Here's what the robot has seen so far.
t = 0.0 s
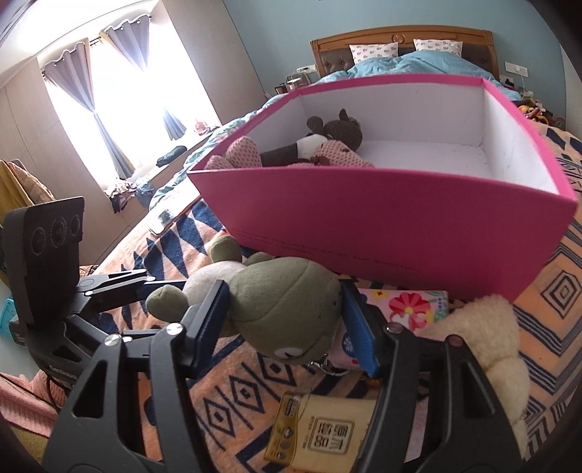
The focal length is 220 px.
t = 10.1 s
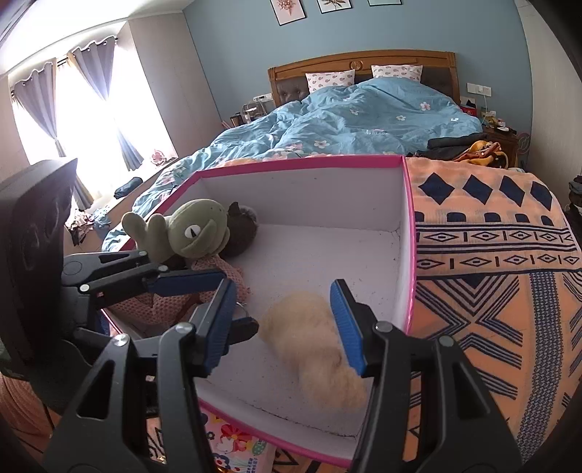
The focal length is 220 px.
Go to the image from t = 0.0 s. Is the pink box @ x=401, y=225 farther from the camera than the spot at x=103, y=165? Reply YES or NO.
NO
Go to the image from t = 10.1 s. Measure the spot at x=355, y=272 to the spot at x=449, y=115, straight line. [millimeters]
1229 millimetres
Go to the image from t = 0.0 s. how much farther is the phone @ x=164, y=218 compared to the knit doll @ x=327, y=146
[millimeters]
170 millimetres
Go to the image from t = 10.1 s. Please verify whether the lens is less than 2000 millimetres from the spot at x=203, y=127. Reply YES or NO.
NO
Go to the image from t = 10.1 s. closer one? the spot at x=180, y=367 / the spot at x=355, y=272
The spot at x=180, y=367
